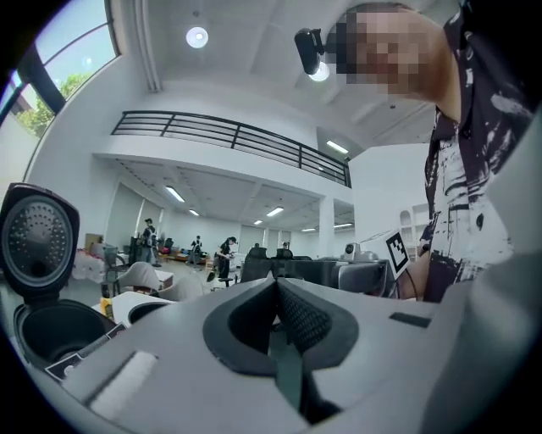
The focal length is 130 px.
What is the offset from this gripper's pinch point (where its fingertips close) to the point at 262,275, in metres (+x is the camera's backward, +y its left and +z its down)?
(-1.712, 0.153, 0.847)

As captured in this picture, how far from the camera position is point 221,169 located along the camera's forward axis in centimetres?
209.2

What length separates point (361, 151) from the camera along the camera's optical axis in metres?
4.34

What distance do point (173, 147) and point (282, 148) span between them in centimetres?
231.8

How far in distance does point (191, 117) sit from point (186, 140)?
2.957ft

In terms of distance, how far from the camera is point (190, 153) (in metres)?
1.92

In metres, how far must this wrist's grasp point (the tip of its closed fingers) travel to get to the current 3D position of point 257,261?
1.94

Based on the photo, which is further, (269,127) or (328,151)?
(328,151)

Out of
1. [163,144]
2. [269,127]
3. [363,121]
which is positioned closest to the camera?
[163,144]

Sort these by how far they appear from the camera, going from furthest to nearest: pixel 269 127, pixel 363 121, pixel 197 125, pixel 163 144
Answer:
pixel 363 121, pixel 269 127, pixel 197 125, pixel 163 144

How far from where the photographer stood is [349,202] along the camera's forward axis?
9.945ft

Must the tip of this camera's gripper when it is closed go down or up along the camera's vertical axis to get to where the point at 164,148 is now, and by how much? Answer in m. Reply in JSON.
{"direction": "up", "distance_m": 1.266}

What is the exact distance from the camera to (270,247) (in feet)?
20.75

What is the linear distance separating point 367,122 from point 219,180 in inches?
234.53

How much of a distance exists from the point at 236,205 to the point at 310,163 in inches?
115.81

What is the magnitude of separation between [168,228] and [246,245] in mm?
3906

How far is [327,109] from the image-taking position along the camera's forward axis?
352.2 cm

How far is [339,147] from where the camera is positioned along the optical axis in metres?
4.64

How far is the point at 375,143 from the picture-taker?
4417 millimetres

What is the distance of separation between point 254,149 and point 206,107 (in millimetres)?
1766

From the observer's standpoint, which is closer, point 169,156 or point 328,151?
point 169,156

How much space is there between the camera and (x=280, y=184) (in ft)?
8.13

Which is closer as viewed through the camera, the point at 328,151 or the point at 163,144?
the point at 163,144

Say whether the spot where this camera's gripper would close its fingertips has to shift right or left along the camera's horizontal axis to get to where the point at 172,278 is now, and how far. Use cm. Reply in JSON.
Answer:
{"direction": "left", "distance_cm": 176.0}

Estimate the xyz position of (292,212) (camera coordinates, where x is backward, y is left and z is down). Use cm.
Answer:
(-493.8, -78.1, -12.2)

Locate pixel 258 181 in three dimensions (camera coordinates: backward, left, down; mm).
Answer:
(-2461, 273, -664)

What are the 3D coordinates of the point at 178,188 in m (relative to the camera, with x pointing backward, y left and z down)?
(-3.460, 2.973, -0.848)
